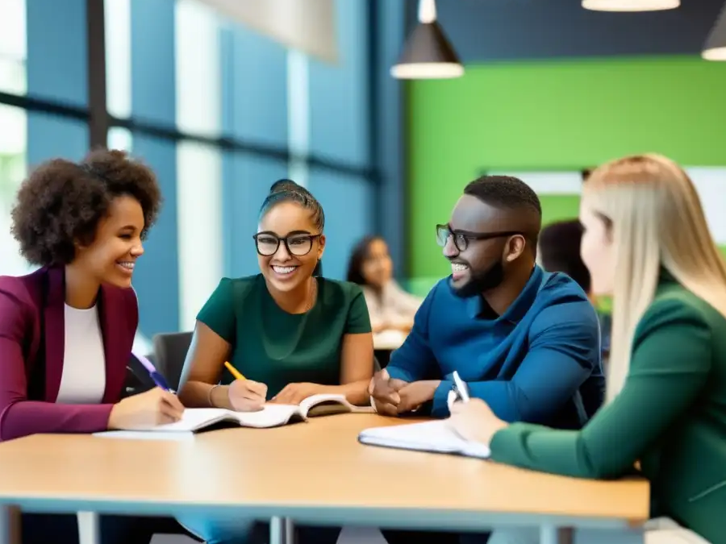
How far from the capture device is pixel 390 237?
1035cm

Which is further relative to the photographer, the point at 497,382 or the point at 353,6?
the point at 353,6

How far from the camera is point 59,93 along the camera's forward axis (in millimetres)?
4838

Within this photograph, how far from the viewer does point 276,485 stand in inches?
77.5

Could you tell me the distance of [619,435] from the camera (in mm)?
1968

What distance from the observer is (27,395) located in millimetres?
2637

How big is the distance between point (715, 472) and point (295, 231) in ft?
4.03

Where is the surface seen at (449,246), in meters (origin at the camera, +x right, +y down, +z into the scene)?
(0.19, -0.06, 2.67)

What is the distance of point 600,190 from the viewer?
211cm

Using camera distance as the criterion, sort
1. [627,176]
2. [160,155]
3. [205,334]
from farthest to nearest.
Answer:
[160,155] > [205,334] > [627,176]

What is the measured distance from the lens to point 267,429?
261cm

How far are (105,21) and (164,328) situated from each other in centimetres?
153

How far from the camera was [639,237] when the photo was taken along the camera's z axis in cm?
205

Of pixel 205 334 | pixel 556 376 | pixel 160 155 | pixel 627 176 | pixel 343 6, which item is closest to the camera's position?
pixel 627 176

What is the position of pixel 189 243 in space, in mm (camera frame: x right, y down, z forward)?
(-879, -143, 6159)

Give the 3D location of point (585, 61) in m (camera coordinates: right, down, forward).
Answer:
(1.85, -1.75, 10.04)

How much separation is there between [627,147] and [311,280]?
7457 millimetres

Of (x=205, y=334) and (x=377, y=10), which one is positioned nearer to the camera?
(x=205, y=334)

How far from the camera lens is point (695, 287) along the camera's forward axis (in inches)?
80.3

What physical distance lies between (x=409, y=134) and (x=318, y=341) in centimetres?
772

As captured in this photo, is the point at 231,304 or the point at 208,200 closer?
the point at 231,304

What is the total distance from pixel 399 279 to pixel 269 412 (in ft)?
25.1

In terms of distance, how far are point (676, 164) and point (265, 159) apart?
212 inches
